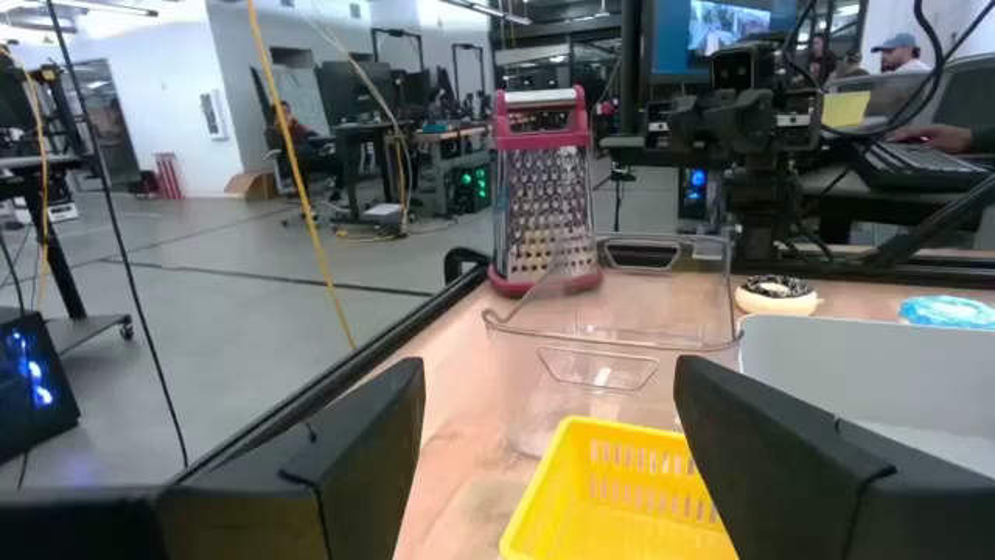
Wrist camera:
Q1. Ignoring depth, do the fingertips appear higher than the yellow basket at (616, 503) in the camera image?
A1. Yes.

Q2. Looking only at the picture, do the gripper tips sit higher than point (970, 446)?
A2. Yes.

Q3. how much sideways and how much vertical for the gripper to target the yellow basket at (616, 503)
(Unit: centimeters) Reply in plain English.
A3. 6.2 cm to the right and 18.1 cm down, then it's aligned.

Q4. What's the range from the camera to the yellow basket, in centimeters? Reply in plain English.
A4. It's 31.6 cm away.

